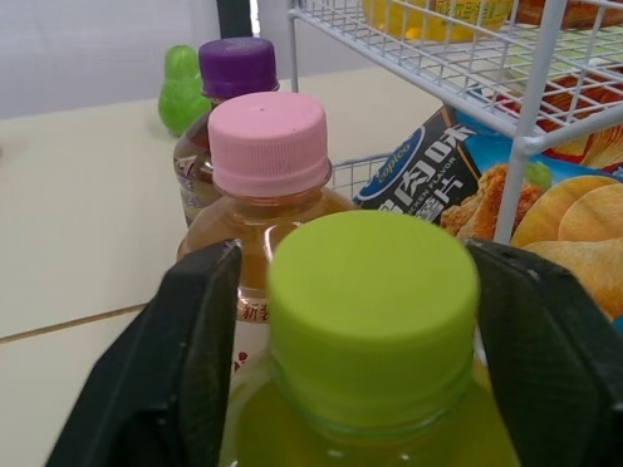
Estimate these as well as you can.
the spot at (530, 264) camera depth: 9 cm.
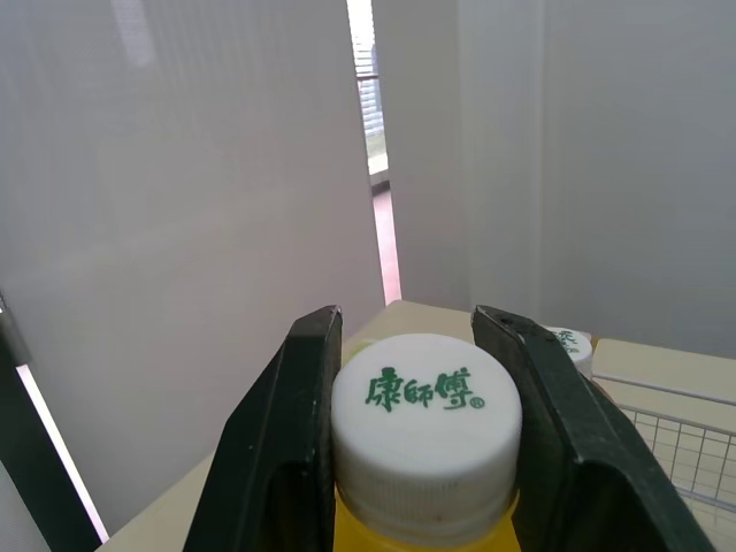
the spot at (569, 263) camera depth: 89 cm.
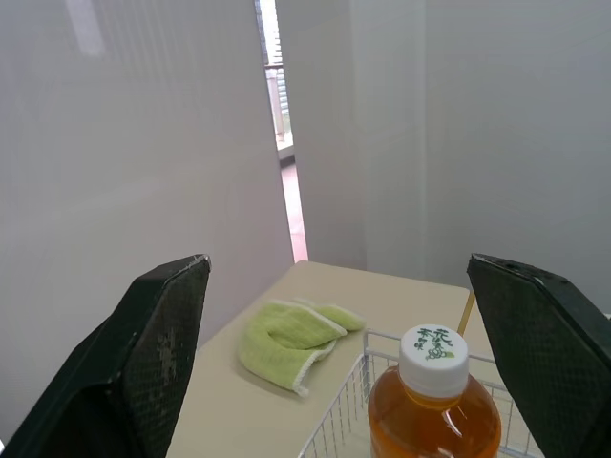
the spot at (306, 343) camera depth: 53 cm.
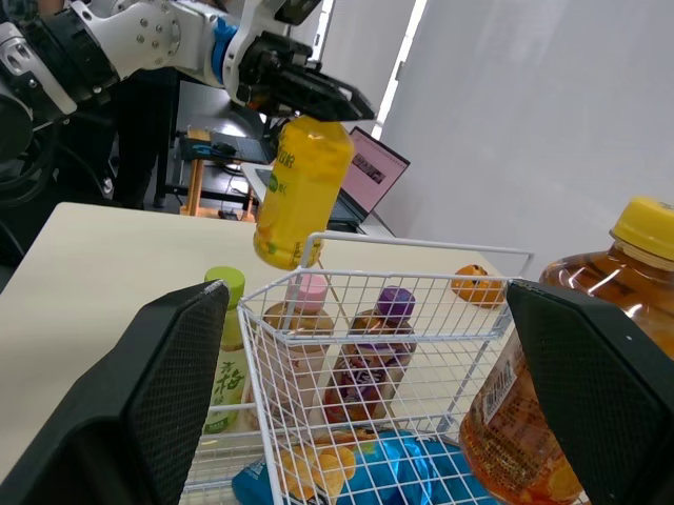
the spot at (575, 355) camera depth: 8 cm.
